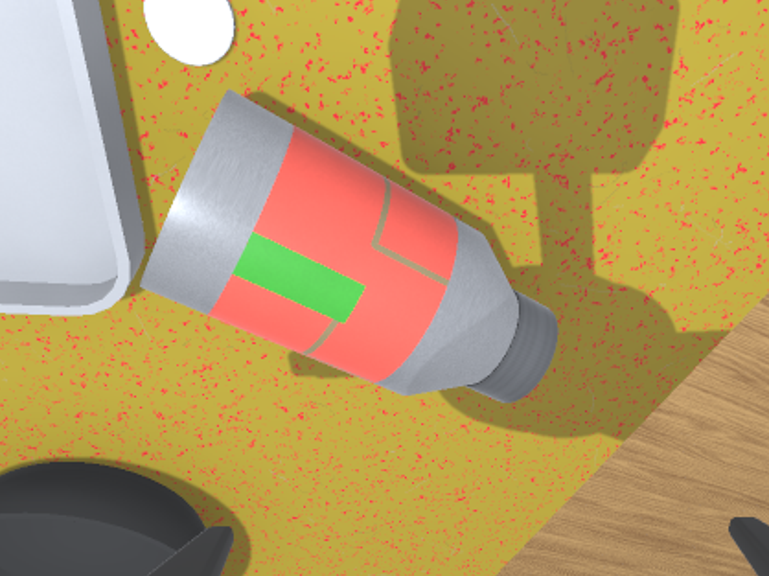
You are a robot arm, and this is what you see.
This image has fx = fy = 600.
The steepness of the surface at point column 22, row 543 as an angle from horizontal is 0 degrees.
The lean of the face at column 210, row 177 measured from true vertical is 52 degrees.
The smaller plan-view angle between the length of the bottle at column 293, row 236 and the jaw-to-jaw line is 34 degrees.
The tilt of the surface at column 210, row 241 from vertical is 79 degrees.
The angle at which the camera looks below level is 57 degrees.
